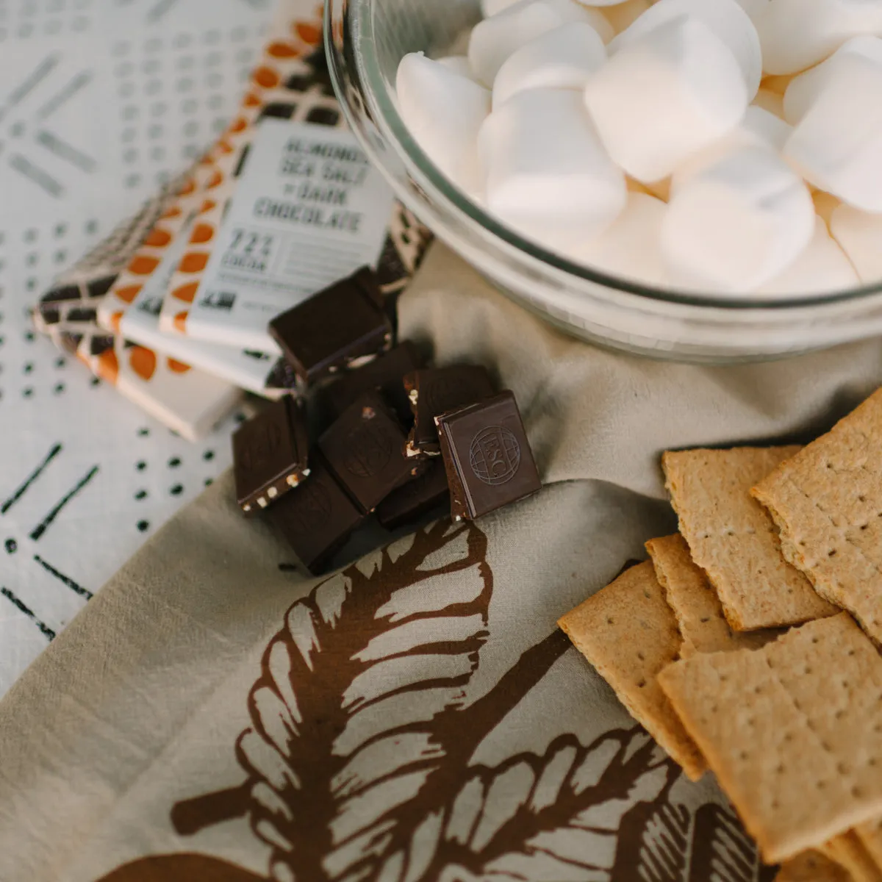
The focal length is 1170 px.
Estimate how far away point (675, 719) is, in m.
0.269
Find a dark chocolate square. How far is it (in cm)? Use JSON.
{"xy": [486, 456], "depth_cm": 28.4}
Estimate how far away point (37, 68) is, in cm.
40.2
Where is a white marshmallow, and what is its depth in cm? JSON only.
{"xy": [666, 97], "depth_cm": 24.9}
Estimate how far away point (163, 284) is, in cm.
34.0
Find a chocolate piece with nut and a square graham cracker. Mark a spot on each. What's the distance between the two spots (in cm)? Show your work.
Chocolate piece with nut: at (367, 451), depth ≈ 30.2 cm
Square graham cracker: at (635, 654), depth ≈ 27.8 cm
Gap across the image ≈ 8.0 cm
Depth gap = 30.2 - 27.8 = 2.4 cm
Distance = √(gap across the image² + depth gap²) = √(8.0² + 2.4²) = 8.4 cm
